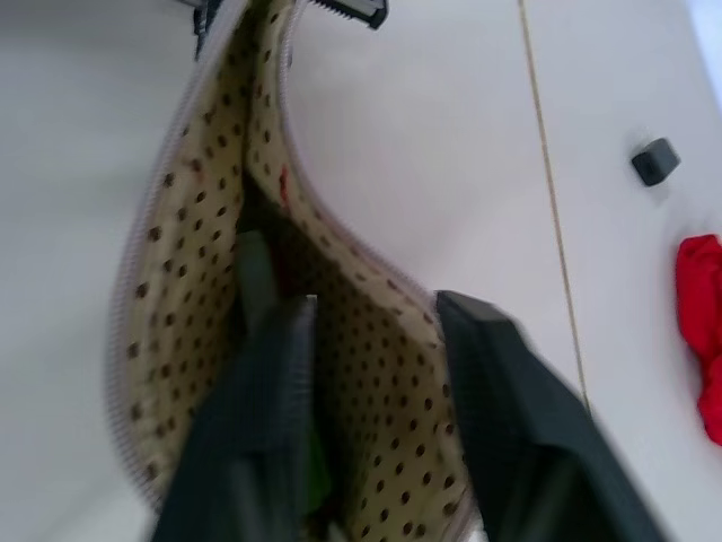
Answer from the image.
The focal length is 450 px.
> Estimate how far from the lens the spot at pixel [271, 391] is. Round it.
About 0.07 m from the camera.
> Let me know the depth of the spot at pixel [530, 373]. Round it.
The depth is 0.07 m.
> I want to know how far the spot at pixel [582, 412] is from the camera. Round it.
The camera is 0.06 m from the spot at pixel [582, 412].
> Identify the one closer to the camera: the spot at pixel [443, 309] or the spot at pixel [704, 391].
I'd say the spot at pixel [443, 309].
